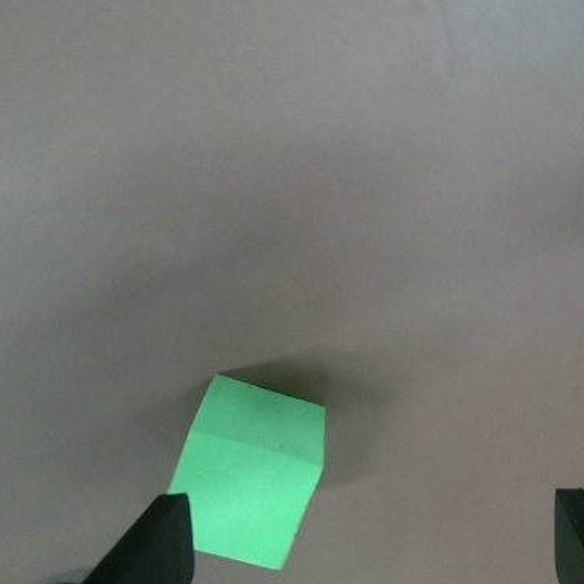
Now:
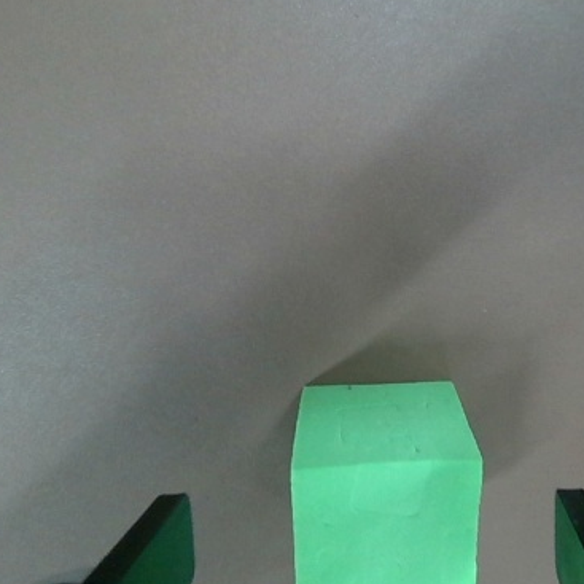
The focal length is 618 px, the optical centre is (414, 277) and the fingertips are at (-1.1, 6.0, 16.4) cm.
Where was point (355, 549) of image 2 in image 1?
[213, 500]
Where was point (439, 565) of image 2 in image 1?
[266, 532]
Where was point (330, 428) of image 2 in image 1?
[226, 410]
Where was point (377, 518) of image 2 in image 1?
[236, 483]
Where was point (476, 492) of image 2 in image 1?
[310, 489]
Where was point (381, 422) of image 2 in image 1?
[263, 418]
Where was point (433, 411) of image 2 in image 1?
[302, 423]
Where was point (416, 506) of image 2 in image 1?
[266, 484]
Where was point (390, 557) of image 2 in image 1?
[234, 514]
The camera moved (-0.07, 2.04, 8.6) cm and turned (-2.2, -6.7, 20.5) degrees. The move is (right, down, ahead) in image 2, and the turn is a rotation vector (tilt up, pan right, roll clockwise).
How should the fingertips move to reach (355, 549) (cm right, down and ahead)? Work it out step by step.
In image 1: (213, 500)
Lens distortion: small
Without the rotation = (213, 500) rotated by (2.2, 6.7, -20.5) degrees = (373, 511)
Parallax in y = 511 - 549 = -38 px
Pixels from centre = 511 - 277 = 234 px
Depth = (focal length × move down - pixels from centre × move ahead) / parallax = (618 × 2.04 - 234 × 8.6) / (-38) = (1260.72 - 2012.4) / (-38) = -751.68 / (-38) = 19.8 cm
Right of the camera = (x - centre x) × depth / focal length = (355 - 414) × 19.8 / 618 = -1.9 cm
Down from the camera = (y - centre y) × depth / focal length = (549 - 277) × 19.8 / 618 = 8.7 cm
From the fingertips = (right, down, depth) - fingertips = (-1.9, 8.7, 19.8) - (-1.1, 6.0, 16.4) = (-0.8, 2.7, 3.4) cm
If I closed now, would that point be between the fingertips? no
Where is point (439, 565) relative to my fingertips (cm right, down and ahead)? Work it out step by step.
In image 1: (266, 532)
Lens distortion: small
Without the rotation = (266, 532) rotated by (2.2, 6.7, -20.5) degrees = (432, 524)
Parallax in y = 524 - 565 = -41 px
Pixels from centre = 524 - 277 = 247 px
Depth = (focal length × move down - pixels from centre × move ahead) / parallax = (618 × 2.04 - 247 × 8.6) / (-41) = (1260.72 - 2124.2) / (-41) = -863.48 / (-41) = 21.1 cm
Right of the camera = (x - centre x) × depth / focal length = (439 - 414) × 21.1 / 618 = 0.9 cm
Down from the camera = (y - centre y) × depth / focal length = (565 - 277) × 21.1 / 618 = 9.8 cm
From the fingertips = (right, down, depth) - fingertips = (0.9, 9.8, 21.1) - (-1.1, 6.0, 16.4) = (2.0, 3.8, 4.7) cm
If I closed now, would that point be between the fingertips? no
